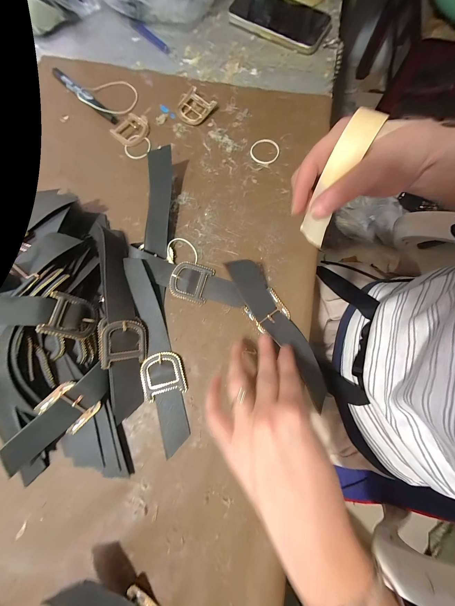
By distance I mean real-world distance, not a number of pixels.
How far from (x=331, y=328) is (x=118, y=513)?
386 millimetres

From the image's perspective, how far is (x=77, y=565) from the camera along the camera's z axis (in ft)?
0.728

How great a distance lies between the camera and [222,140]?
31.9 cm

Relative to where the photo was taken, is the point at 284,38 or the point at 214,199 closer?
the point at 214,199

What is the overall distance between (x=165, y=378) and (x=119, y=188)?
0.271 metres

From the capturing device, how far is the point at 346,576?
0.138 metres

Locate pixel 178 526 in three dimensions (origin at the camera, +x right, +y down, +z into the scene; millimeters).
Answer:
(-51, 236, 232)

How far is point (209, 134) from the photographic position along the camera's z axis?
322mm

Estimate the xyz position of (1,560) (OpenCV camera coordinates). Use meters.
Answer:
(-0.236, 0.270, 0.230)

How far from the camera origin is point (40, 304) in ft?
0.749

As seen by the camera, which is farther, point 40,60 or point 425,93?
point 425,93

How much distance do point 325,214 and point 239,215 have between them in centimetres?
12.7

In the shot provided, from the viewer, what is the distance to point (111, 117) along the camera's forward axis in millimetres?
329

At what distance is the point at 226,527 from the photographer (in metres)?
0.234

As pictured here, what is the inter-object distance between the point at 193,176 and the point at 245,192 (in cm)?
7.9

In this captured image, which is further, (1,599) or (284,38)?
(284,38)

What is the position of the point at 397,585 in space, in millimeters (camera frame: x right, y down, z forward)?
(211, 351, 273)

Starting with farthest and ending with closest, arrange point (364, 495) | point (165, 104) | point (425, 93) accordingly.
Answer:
point (425, 93)
point (364, 495)
point (165, 104)

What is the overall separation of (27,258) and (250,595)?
1.388 feet

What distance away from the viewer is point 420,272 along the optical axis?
0.539 meters

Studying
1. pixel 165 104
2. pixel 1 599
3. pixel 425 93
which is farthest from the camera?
pixel 425 93

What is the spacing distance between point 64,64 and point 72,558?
2.225 feet

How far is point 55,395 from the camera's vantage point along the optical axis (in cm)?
23.1
